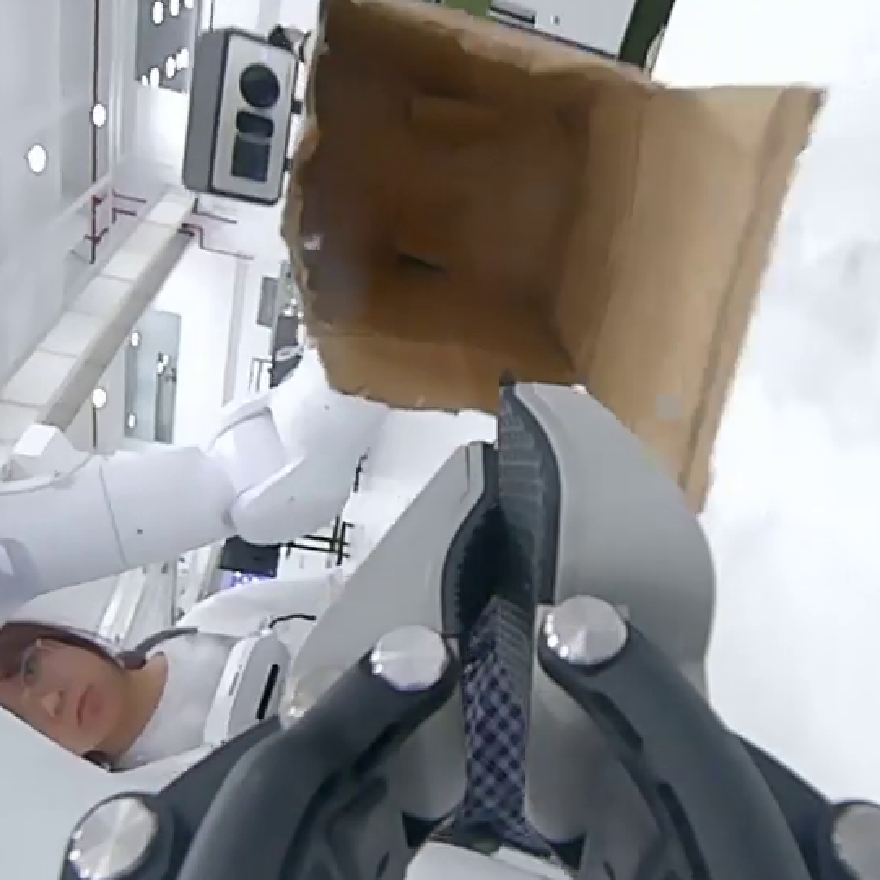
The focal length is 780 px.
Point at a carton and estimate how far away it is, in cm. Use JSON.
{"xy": [446, 217], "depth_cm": 22.8}
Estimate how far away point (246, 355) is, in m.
5.851
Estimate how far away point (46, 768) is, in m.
0.435
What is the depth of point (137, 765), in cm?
92.8
